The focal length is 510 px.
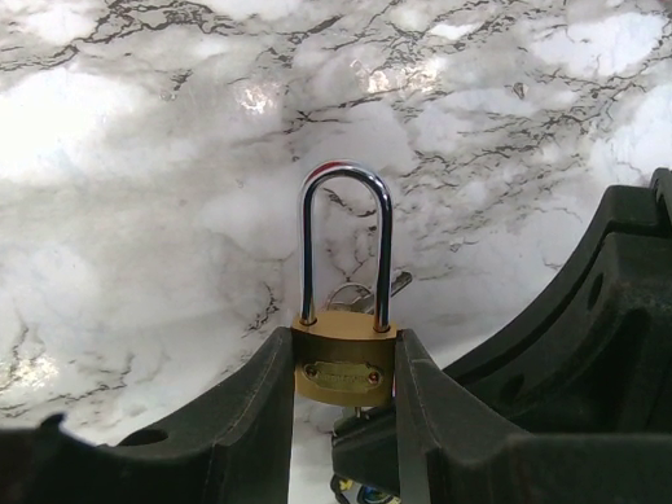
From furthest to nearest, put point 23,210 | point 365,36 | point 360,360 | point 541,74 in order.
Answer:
point 541,74 → point 365,36 → point 23,210 → point 360,360

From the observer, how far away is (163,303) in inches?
6.93

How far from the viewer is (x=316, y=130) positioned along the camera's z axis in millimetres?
183

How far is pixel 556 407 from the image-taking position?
4.06 inches

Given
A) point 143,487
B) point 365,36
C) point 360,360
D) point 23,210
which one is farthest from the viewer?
point 365,36

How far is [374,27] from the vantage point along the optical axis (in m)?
0.184

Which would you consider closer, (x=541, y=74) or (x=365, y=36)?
(x=365, y=36)

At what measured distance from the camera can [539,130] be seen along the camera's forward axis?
8.44 inches

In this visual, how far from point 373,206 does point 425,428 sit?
0.125m

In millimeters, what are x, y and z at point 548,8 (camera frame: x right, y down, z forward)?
(87, -100, 206)

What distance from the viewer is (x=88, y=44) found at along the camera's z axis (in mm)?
157

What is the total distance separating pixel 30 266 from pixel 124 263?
0.027 meters

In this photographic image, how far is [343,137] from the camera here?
0.187 metres

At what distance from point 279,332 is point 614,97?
0.626ft

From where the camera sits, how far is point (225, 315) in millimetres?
184

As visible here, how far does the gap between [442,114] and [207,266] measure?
0.346 feet

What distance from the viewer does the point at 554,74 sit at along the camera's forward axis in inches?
8.36

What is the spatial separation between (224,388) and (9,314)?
0.338 feet

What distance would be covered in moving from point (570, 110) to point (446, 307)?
102 millimetres

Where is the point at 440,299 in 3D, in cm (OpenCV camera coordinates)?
(4.5, 2.0, 21.3)

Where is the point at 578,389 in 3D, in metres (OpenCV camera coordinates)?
(0.049, 0.028, 0.099)

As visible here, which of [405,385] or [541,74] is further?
[541,74]
